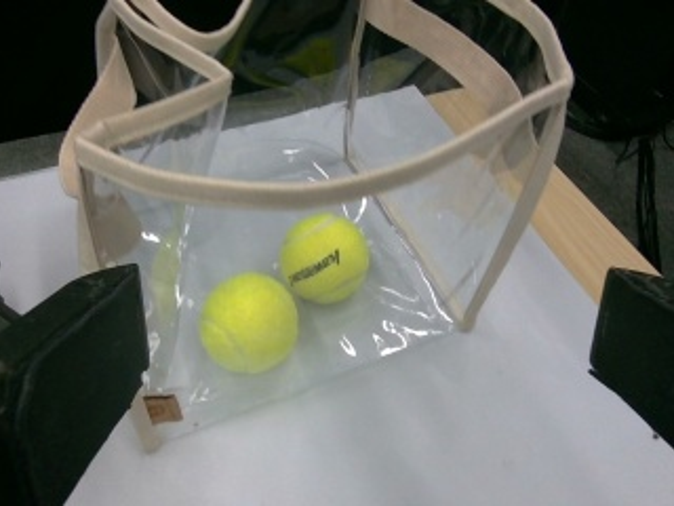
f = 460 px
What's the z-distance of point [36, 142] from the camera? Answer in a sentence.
It's 1329 mm away.
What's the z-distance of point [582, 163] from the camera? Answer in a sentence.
It's 1438 mm away.
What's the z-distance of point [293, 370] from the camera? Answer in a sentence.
It's 331 mm away.
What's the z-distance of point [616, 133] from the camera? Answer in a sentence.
It's 1478 mm away.
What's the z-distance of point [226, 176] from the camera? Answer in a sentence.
It's 429 mm away.
